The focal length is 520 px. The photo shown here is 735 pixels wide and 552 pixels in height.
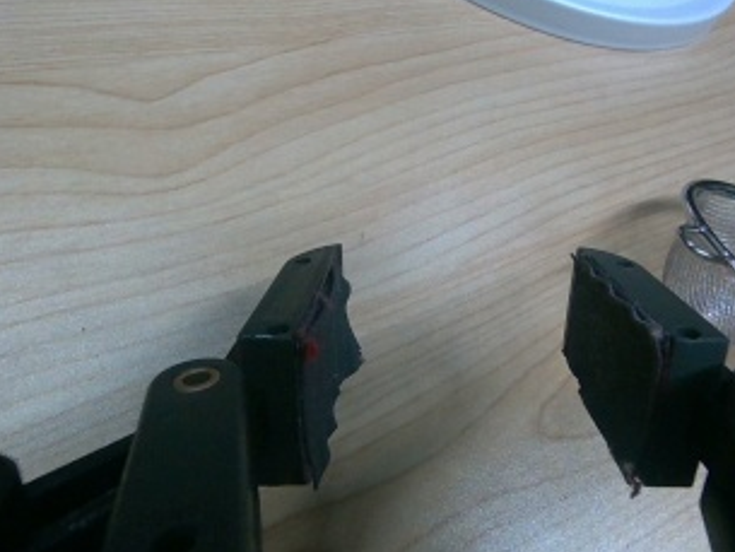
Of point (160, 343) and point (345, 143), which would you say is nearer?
point (160, 343)

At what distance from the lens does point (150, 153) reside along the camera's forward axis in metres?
0.13

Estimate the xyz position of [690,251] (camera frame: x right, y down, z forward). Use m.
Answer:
(0.080, -0.006, 0.123)

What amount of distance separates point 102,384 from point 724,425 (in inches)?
4.19

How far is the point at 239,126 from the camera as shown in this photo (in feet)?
0.46

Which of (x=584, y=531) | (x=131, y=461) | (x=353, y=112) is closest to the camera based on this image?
(x=131, y=461)

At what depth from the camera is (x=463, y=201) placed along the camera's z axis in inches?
5.68

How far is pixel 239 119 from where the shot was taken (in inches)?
5.58

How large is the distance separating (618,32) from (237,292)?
0.572ft

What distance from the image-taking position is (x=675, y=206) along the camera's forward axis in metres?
0.16

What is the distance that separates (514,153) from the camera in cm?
15.8

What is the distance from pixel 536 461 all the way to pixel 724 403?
0.178ft

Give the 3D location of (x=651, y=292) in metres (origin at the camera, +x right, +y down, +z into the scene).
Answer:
(0.046, 0.003, 0.080)

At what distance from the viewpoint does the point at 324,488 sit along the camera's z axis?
104 mm

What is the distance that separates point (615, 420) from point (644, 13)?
0.601 ft

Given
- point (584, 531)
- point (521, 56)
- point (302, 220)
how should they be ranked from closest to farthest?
point (584, 531) < point (302, 220) < point (521, 56)

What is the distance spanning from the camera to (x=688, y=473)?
73 millimetres

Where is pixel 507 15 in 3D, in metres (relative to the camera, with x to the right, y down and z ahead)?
(0.053, -0.098, 0.190)

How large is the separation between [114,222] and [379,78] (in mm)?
88

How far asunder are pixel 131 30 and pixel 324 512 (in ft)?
0.45

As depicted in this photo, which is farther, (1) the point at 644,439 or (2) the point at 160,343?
(2) the point at 160,343

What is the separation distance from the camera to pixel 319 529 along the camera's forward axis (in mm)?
100

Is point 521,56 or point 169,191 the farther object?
point 521,56
